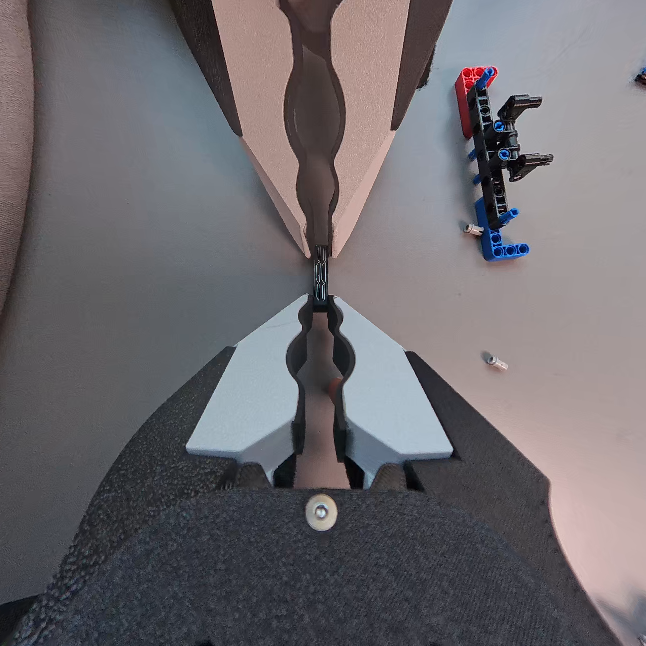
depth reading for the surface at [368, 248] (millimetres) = 162
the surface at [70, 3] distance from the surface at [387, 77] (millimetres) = 207
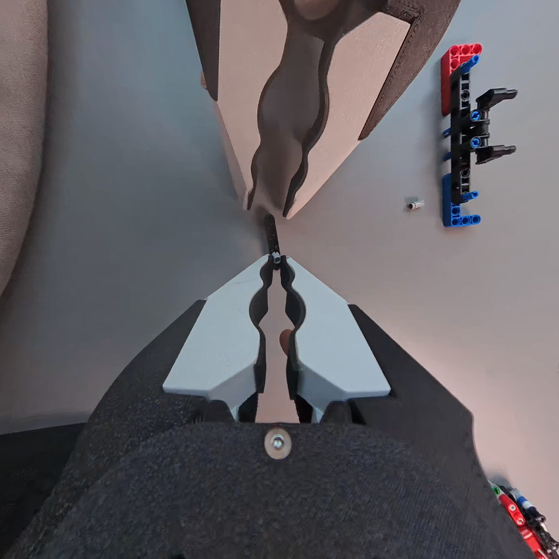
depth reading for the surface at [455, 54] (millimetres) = 159
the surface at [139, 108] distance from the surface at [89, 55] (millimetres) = 40
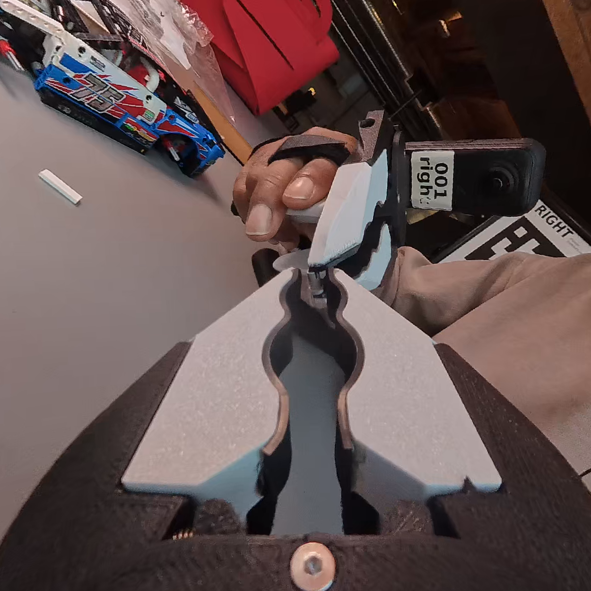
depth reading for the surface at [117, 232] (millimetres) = 271
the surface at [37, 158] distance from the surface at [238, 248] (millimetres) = 205
